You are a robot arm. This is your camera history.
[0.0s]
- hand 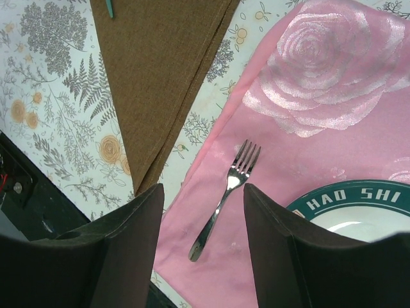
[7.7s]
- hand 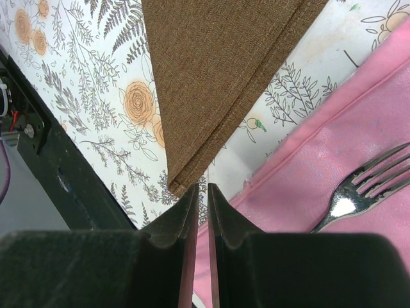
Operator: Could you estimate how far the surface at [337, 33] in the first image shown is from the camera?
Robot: Somewhere near 20.9 centimeters.
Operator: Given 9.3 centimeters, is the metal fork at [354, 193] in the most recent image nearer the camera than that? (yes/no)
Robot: No
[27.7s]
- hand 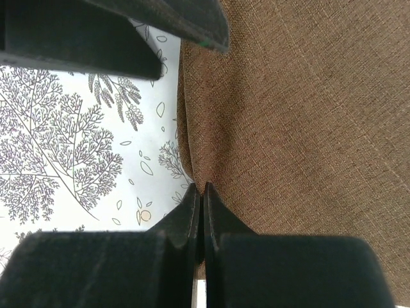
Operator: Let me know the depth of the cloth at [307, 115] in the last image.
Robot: It's roughly 14.6 centimeters from the lens.
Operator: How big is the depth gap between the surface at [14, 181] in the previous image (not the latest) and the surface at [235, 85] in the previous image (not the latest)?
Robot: It's 26.4 centimeters deeper.
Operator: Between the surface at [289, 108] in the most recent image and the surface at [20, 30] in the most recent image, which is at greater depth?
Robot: That would be the surface at [289, 108] in the most recent image.
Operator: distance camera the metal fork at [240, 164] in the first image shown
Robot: The camera is 27.5 centimeters from the metal fork at [240, 164] in the first image shown.
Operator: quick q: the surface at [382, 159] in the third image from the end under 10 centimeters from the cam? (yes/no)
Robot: No
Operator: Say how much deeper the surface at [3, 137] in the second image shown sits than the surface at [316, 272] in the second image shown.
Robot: It's 37.3 centimeters deeper.
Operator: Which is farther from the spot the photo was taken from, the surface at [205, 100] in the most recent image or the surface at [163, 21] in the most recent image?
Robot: The surface at [205, 100] in the most recent image is farther.
